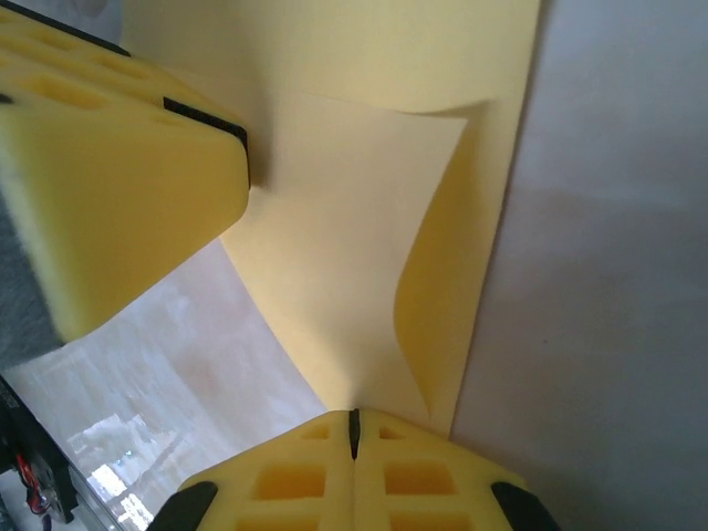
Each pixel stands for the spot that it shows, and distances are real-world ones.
| range the point at [118, 227] to the point at [228, 513] | 4.2 cm |
| depth to the point at [407, 29] | 6.2 cm |
| the point at [118, 227] depth estimate | 6.2 cm |
| viewer distance to the point at [42, 54] | 7.4 cm |
| lens-to-point at [654, 200] distance | 5.0 cm |
